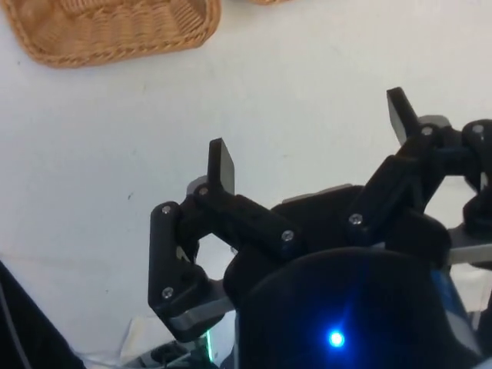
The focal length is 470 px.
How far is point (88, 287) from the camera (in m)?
0.77
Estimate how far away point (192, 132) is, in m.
0.60
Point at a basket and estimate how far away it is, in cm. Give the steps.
Position in the image: (116, 26)
Endpoints: (14, 33), (212, 33)
Apparent span = 212 - 14 = 198 px
Real span ≈ 18.3 cm
Distance from the camera = focal length × real span / apparent span = 470 × 18.3 / 198 = 43.4 cm
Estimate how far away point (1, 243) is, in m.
0.69
